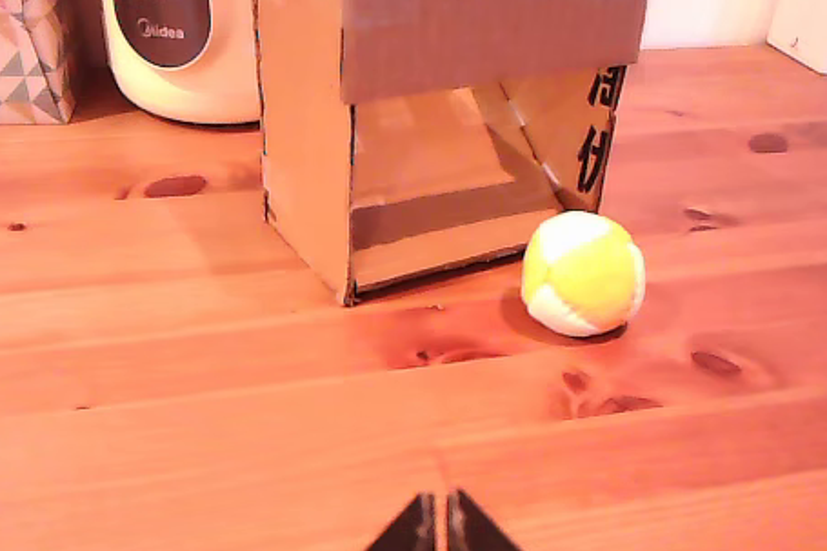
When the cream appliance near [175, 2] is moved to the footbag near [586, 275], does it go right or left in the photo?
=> right
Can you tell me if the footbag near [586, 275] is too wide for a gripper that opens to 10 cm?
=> no
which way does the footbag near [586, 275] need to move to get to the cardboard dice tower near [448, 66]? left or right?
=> left
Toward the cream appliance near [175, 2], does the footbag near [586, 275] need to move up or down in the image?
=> up
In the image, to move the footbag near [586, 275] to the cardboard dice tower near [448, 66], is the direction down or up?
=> up
